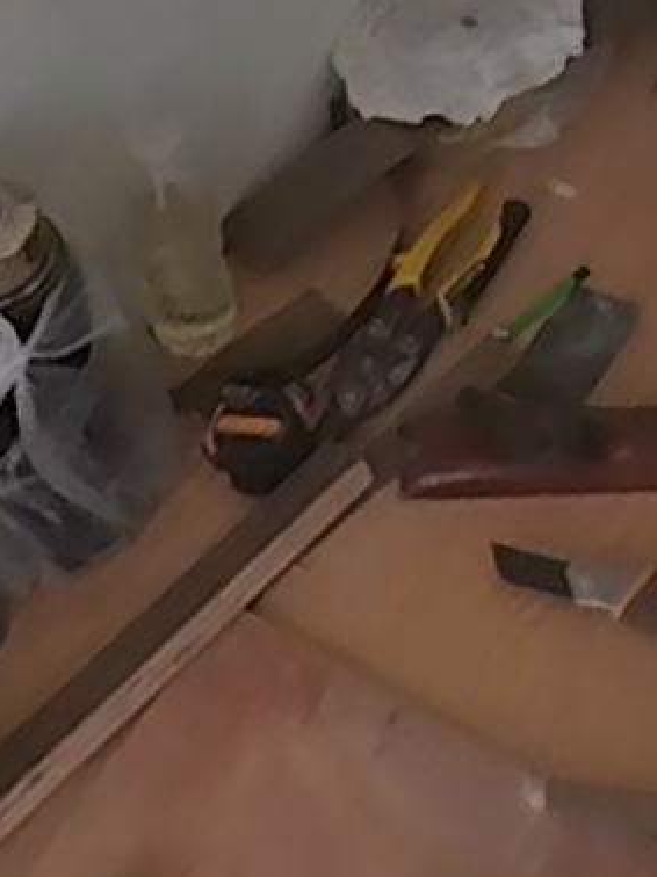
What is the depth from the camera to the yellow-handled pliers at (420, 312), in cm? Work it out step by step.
Edges: (523, 200), (325, 424)
True size across the view ≈ 19.3 cm
Size in the image = √((523 - 325)² + (424 - 200)²) = 299 px
Focal length ≈ 1520 px
Distance from the camera = focal length · true size / size in the image = 1520 · 19.3 / 299 = 98.1 cm
